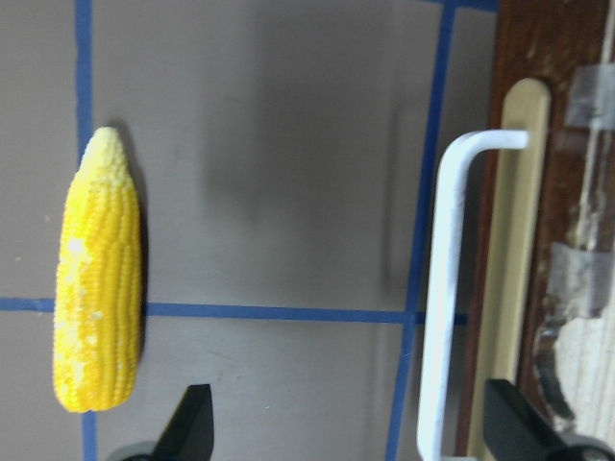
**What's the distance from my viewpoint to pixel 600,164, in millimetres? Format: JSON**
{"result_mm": 148}

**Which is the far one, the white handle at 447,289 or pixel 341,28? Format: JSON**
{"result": "pixel 341,28"}

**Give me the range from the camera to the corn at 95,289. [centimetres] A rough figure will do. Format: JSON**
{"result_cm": 27}

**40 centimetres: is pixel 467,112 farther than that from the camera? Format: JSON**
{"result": false}

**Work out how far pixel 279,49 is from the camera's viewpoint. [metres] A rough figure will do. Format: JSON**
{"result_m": 0.30}

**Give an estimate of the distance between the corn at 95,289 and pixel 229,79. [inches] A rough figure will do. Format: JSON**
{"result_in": 6}

